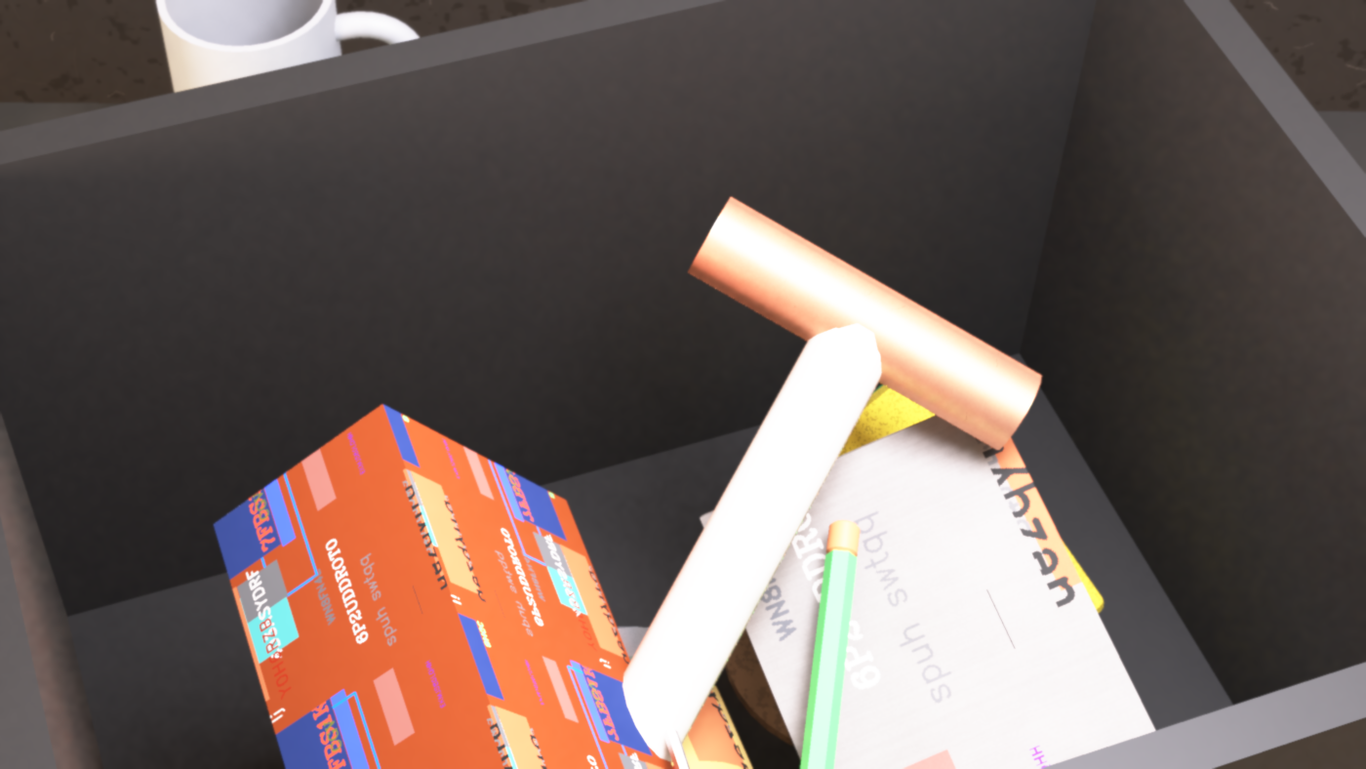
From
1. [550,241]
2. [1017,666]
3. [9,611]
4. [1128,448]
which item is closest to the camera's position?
[9,611]

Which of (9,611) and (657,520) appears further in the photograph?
(657,520)

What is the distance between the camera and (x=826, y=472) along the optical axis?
2.224 feet

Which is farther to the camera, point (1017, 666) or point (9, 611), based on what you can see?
point (1017, 666)

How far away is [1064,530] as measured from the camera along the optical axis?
2.733 feet

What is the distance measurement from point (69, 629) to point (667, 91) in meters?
0.28

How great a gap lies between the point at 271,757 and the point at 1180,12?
1.263ft

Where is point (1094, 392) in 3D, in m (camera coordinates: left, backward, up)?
(-0.151, -0.830, -0.003)

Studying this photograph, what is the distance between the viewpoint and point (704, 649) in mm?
655

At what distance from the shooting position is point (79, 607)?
2.610 feet

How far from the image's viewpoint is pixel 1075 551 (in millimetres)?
827

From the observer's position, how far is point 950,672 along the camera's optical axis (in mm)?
680

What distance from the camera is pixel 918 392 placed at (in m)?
0.69

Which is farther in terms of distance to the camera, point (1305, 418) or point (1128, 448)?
point (1128, 448)

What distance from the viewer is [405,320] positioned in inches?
29.32

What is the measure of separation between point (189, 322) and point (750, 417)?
9.22 inches

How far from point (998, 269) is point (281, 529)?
1.059ft

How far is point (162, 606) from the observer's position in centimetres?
80.1

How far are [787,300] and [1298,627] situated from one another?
201 mm

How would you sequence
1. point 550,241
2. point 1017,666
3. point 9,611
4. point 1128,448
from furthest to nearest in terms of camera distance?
point 1128,448 > point 550,241 > point 1017,666 > point 9,611

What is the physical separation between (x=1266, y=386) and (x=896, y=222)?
0.15 m

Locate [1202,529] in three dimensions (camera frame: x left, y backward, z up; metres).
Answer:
(-0.178, -0.775, -0.050)

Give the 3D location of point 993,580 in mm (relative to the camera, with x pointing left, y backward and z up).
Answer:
(-95, -689, -60)
